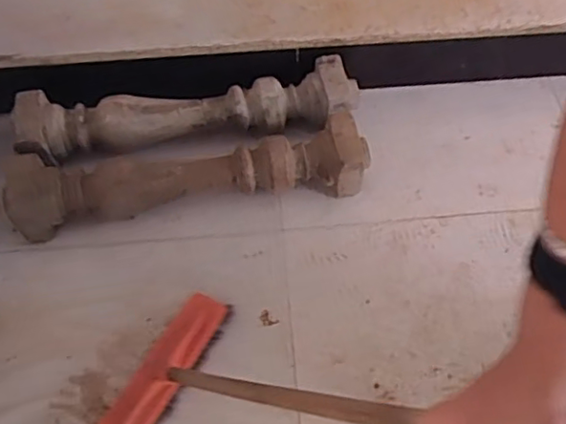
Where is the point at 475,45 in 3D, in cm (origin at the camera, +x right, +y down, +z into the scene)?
(36.5, -31.6, 114.1)

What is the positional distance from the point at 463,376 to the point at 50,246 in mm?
721

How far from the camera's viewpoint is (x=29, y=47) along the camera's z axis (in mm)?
1100

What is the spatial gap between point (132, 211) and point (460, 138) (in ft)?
2.047

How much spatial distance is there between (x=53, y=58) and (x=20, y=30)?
0.070 meters

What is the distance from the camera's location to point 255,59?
1.128 meters

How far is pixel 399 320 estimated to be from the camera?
3.238 feet

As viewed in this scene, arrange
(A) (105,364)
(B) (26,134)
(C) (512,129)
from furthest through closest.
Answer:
(C) (512,129), (B) (26,134), (A) (105,364)

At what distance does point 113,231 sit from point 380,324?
488mm

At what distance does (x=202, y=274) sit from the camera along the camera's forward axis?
1.030 metres

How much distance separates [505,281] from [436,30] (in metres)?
0.473

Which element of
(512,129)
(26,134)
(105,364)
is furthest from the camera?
(512,129)

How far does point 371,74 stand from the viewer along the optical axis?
1.184 metres

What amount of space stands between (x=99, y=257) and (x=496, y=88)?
0.837 m

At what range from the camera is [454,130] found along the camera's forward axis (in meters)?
1.163

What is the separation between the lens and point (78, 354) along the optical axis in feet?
3.168

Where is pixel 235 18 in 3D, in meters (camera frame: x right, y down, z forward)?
(-0.083, -0.342, 1.074)

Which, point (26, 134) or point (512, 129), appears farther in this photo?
point (512, 129)

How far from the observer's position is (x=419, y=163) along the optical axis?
3.691ft

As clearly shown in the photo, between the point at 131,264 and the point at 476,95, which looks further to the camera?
the point at 476,95

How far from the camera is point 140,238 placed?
1062 millimetres

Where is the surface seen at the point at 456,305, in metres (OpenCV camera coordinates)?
(0.285, 0.153, 0.990)

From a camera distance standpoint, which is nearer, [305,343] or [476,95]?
[305,343]
